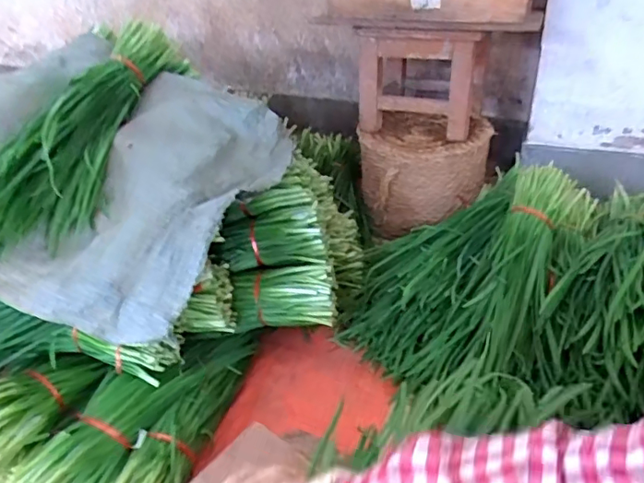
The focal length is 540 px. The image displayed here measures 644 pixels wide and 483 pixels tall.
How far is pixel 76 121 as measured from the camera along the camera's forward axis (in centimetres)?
83.0

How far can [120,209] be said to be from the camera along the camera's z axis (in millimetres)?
787

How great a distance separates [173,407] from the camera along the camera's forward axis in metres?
0.771

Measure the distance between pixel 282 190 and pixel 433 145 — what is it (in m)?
0.377

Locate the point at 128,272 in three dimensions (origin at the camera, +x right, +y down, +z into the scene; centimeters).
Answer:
(-26.0, 4.1, 72.4)

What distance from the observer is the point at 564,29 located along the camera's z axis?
42.73 inches

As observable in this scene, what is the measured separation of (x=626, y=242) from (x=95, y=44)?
3.275 feet

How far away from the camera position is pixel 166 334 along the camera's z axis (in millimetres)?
724

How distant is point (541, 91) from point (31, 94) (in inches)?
38.73

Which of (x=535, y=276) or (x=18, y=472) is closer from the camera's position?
(x=18, y=472)

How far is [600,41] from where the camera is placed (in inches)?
43.86

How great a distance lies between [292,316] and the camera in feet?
2.846

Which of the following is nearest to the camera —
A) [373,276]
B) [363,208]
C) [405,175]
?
[373,276]

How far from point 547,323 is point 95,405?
663 millimetres

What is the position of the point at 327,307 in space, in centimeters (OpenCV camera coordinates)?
(0.8, 10.5, 86.5)

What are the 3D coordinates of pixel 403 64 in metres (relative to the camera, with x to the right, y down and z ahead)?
(0.181, -0.392, 1.189)

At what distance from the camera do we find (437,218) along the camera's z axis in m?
1.141

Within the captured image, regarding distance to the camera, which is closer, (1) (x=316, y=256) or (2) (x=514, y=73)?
(1) (x=316, y=256)

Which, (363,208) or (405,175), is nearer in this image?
(405,175)

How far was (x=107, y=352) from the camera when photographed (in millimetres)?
787

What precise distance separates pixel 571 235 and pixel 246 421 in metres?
0.639

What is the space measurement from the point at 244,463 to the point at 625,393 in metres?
0.529

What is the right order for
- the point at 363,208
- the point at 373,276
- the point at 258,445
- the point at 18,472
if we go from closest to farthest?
the point at 258,445 → the point at 18,472 → the point at 373,276 → the point at 363,208
